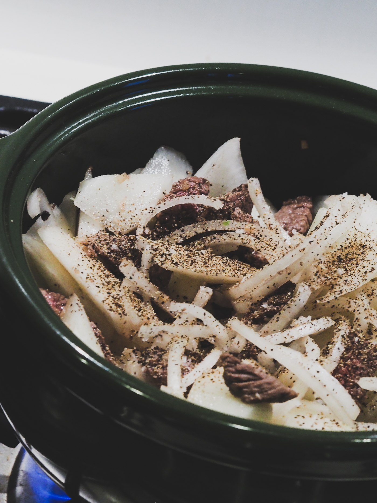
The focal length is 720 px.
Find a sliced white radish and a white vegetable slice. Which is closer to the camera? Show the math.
Sliced white radish: pixel (305, 374), depth ≈ 30.7 cm
White vegetable slice: pixel (300, 253), depth ≈ 34.3 cm
Comparison: 30.7 < 34.3
Closer to the camera: sliced white radish
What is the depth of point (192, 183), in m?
0.373
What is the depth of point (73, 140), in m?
0.350
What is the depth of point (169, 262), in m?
0.340
